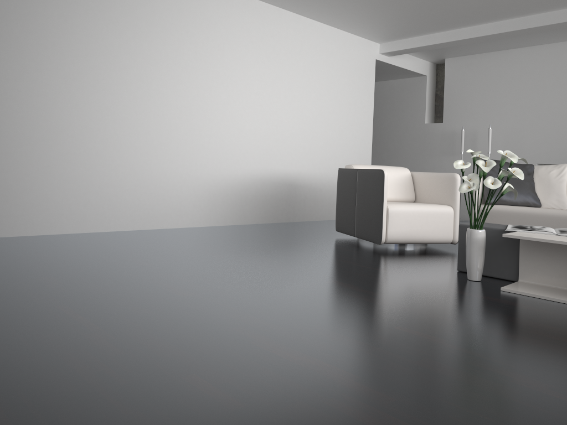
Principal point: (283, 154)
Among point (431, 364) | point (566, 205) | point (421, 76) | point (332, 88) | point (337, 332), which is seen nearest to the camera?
point (431, 364)

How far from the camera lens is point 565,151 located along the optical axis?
6383mm

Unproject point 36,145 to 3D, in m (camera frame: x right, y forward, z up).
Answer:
(-1.96, 3.87, 0.07)

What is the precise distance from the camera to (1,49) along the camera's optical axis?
370 centimetres

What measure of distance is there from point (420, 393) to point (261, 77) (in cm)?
443

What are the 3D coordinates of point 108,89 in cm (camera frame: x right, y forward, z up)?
(-154, 427, 56)

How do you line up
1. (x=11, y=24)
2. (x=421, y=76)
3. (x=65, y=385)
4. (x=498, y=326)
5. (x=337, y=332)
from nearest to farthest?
(x=65, y=385) → (x=337, y=332) → (x=498, y=326) → (x=11, y=24) → (x=421, y=76)

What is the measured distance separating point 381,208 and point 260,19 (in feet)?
8.82

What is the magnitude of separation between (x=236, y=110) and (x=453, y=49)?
12.1 ft

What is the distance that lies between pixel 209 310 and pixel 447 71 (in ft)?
21.6

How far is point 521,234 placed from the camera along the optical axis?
2.73 meters

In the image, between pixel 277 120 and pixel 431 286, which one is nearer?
pixel 431 286

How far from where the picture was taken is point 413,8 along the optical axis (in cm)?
546

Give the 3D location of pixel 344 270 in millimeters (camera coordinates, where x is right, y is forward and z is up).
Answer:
(384, 3064, -735)

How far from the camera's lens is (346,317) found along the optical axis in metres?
2.07

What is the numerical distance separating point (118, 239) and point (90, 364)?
2.53 m

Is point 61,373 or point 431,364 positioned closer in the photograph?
point 61,373

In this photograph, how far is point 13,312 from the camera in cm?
192

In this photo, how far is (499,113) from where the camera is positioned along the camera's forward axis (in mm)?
7032

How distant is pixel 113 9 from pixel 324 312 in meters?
3.37

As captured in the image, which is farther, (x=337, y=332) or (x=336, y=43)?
(x=336, y=43)

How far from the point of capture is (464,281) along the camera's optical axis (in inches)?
115

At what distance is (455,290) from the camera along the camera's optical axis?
2664 mm
